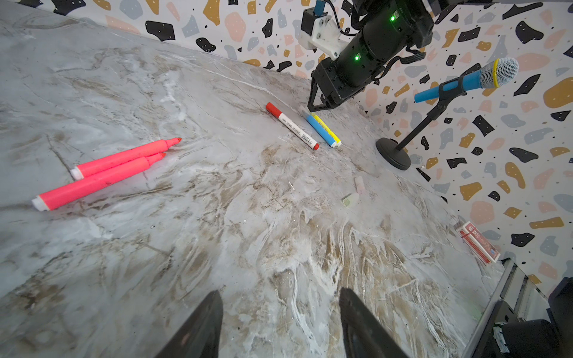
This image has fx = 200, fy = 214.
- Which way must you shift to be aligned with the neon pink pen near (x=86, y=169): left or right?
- Going by the photo, left.
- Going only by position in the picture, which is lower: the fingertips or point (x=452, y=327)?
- In the picture, point (x=452, y=327) appears lower than the fingertips.
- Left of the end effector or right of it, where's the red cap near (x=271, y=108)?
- Pretty sure it's left.
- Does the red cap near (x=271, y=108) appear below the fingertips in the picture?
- No.
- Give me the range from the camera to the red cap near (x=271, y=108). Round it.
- I'd say 44 centimeters.
